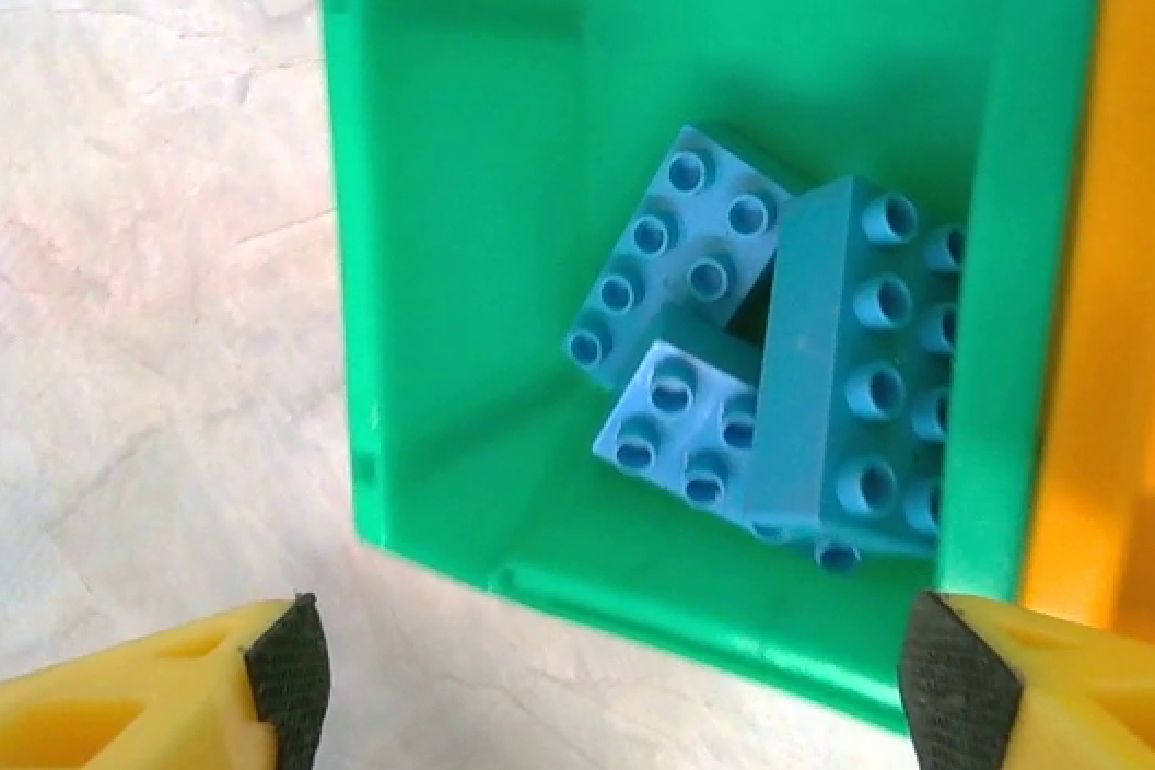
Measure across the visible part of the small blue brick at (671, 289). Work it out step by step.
Real span ≈ 5.8 cm
Opposite edges: (617, 386), (745, 160)
Span in pixels = √((745 − 617)² + (386 − 160)²) = 260 px
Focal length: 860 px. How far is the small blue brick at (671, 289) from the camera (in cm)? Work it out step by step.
Depth = focal length × real span ÷ span in pixels = 860 × 5.8 ÷ 260 = 19.2 cm
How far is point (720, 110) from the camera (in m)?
0.196
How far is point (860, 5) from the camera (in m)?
0.177
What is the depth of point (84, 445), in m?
0.381
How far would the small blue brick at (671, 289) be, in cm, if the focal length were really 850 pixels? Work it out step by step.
Depth = focal length × real span ÷ span in pixels = 850 × 5.8 ÷ 260 = 19.0 cm
